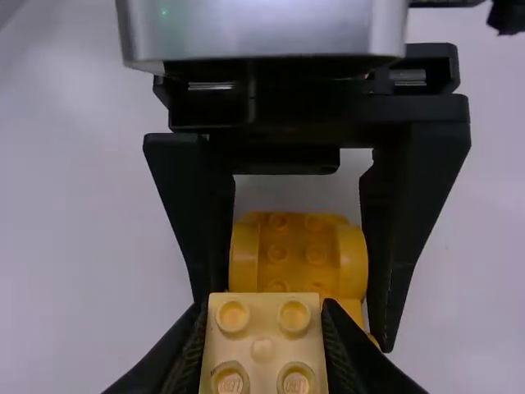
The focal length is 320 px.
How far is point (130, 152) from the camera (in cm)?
20.2
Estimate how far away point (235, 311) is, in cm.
9.1
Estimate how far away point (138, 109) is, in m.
0.224
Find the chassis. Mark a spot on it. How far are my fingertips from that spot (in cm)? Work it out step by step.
Where the fingertips would meet: at (265, 318), depth ≈ 9.5 cm
Chassis: at (299, 257), depth ≈ 13.3 cm
Forward = object depth − fingertip depth = 13.3 − 9.5 = 3.8 cm
Right of the fingertips ≈ 1.4 cm
Down from the fingertips ≈ -1.2 cm
Distance = √(forward² + right² + down²) = √(3.8² + 1.4² + (-1.2)²) = 4.2 cm
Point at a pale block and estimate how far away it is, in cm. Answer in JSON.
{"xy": [262, 349], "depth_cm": 8.5}
